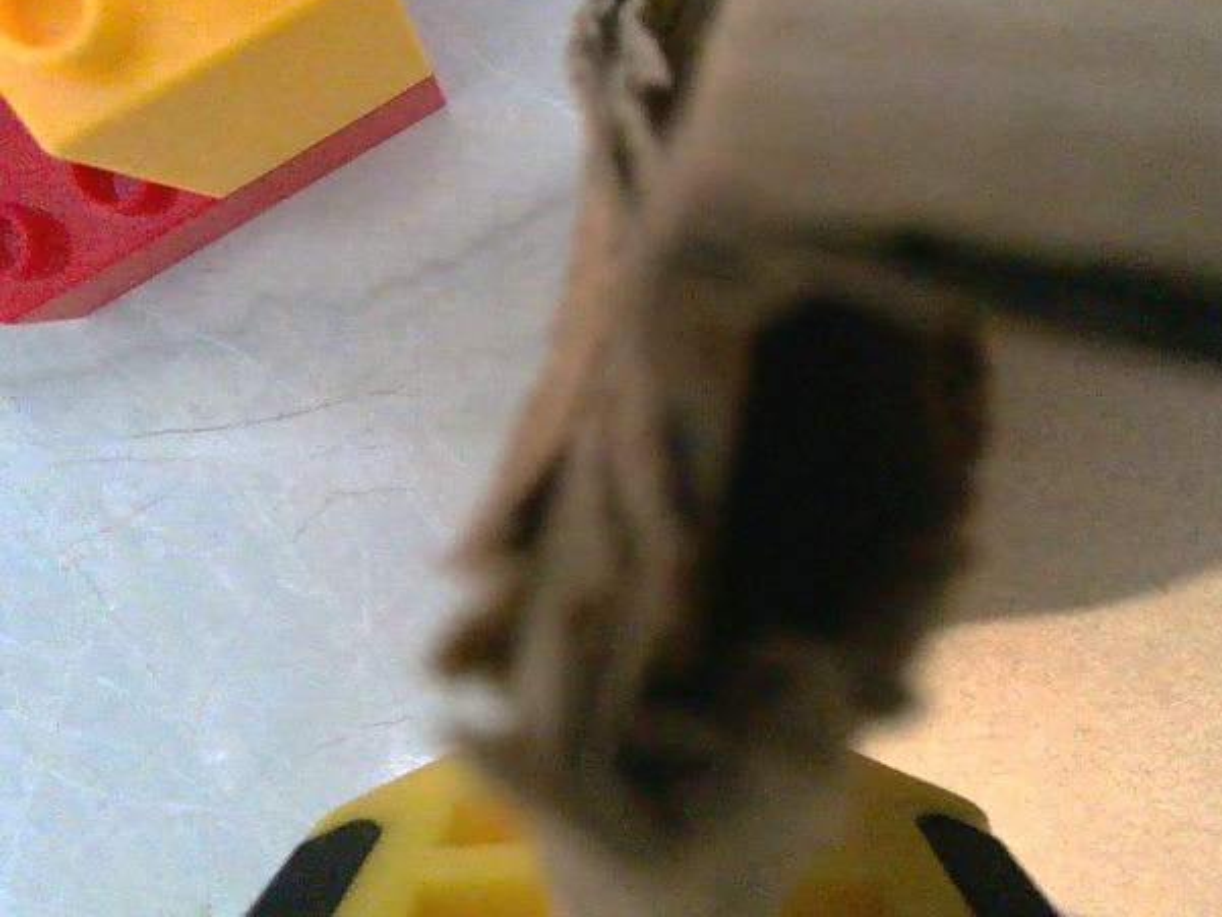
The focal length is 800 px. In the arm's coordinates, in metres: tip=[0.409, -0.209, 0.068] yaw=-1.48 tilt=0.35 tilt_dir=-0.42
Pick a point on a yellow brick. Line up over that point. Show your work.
Yellow brick: at (186, 45)
Where the gripper would land: (596, 595)
Offset right in the image ≈ -0.040 m
Offset up in the image ≈ 0.070 m
Image right, in the arm's axes = (cos(yaw), sin(yaw)) = (cos(-1.48), sin(-1.48)) = (0.091, -0.996)
Image up, in the arm's axes = (-sin(yaw), cos(yaw)) = (0.996, 0.091)
Move = offset right × image right + offset up × image up = -0.040 × (0.091, -0.996) + 0.070 × (0.996, 0.091) = (0.066, 0.046) m
Target = tip + move = (0.409, -0.209) + (0.066, 0.046) = (0.475, -0.163) m
Length of the move = √(0.066² + 0.046²) = 0.080 m
Lined up already (within 0.02 m)? 0.080 ≥ 0.02, so no
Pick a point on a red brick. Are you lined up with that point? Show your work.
Red brick: at (82, 247)
Where the gripper would land: (596, 595)
Offset right in the image ≈ -0.067 m
Offset up in the image ≈ 0.057 m
Image right, in the arm's axes = (cos(yaw), sin(yaw)) = (cos(-1.48), sin(-1.48)) = (0.091, -0.996)
Image up, in the arm's axes = (-sin(yaw), cos(yaw)) = (0.996, 0.091)
Move = offset right × image right + offset up × image up = -0.067 × (0.091, -0.996) + 0.057 × (0.996, 0.091) = (0.051, 0.072) m
Target = tip + move = (0.409, -0.209) + (0.051, 0.072) = (0.460, -0.137) m
Length of the move = √(0.051² + 0.072²) = 0.088 m
Lined up (within 0.02 m)? 0.088 ≥ 0.02, so no
